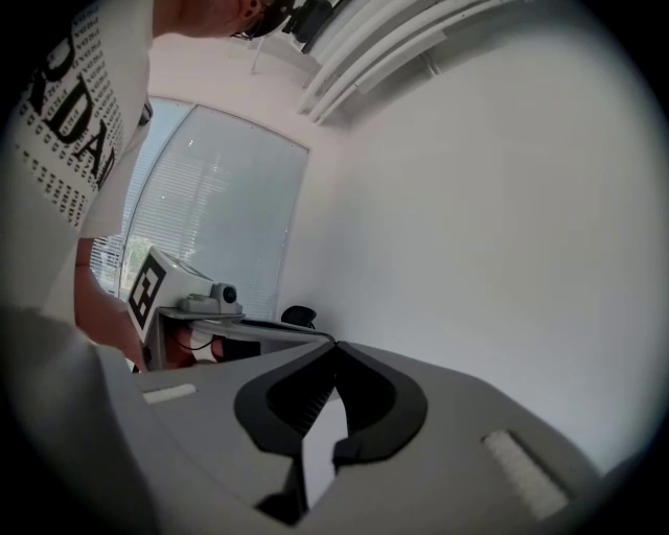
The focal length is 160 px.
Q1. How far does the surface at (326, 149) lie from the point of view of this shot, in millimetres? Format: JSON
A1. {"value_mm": 1314}

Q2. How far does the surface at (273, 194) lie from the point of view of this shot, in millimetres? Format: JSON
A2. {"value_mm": 1064}

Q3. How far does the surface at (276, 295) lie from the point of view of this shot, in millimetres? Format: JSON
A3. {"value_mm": 1096}

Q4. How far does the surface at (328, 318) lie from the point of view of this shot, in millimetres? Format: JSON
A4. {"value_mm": 1054}

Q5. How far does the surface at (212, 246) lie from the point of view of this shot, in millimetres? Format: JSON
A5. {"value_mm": 849}

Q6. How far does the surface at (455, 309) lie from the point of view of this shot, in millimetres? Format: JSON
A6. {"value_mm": 463}

